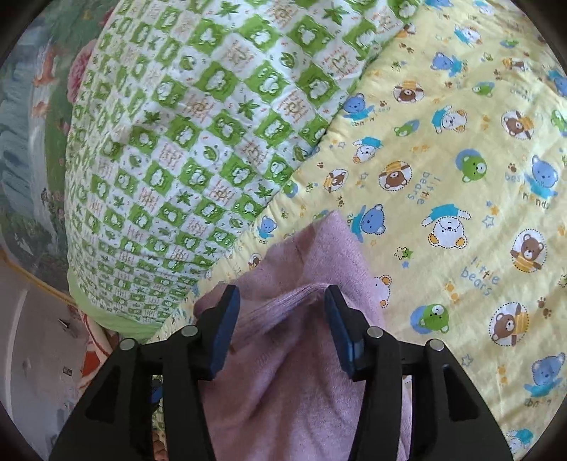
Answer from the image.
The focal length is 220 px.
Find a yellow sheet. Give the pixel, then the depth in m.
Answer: (461, 177), 0.121 m
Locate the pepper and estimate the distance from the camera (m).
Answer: The camera can't see the pepper from here.
